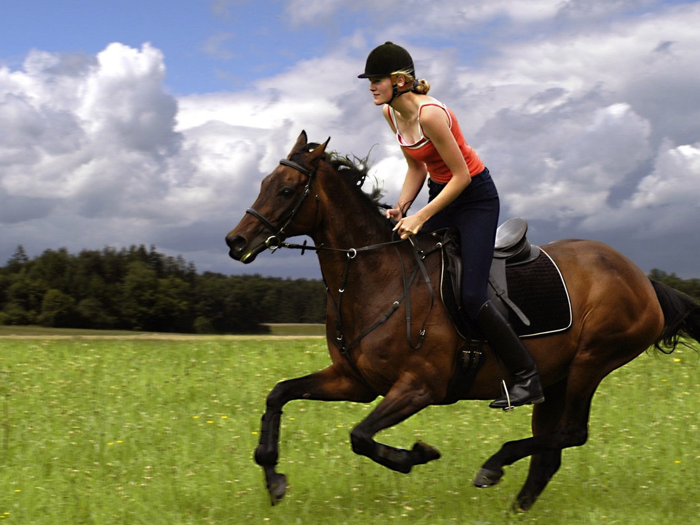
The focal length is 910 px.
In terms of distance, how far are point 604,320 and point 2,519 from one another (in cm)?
493

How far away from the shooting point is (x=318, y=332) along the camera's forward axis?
19.5m

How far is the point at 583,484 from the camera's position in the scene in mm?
7987

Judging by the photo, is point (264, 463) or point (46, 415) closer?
point (264, 463)

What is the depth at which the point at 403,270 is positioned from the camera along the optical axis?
22.2 feet

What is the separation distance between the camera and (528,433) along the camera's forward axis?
10.3 m

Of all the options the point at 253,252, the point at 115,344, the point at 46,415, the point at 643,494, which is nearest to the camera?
the point at 253,252

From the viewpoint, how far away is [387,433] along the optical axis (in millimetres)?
9923

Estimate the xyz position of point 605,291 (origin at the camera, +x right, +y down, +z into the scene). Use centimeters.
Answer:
(207, 24, 729)

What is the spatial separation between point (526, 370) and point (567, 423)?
0.76 m

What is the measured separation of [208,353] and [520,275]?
8653 millimetres

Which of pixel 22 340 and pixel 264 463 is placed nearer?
pixel 264 463

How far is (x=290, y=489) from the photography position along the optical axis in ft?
25.4

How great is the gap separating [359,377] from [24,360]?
9236 millimetres

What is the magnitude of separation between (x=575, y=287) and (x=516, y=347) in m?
0.89

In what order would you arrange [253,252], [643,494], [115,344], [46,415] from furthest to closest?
[115,344], [46,415], [643,494], [253,252]

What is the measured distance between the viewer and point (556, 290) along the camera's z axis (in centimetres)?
712

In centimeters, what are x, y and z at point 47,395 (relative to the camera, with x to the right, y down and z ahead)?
(-387, 170, 1191)

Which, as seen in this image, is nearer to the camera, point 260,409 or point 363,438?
point 363,438

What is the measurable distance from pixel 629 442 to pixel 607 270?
3124 millimetres

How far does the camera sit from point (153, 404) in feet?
37.7

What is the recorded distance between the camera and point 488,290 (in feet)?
22.7

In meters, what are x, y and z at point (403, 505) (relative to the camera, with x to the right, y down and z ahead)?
(0.41, 1.89, 7.08)
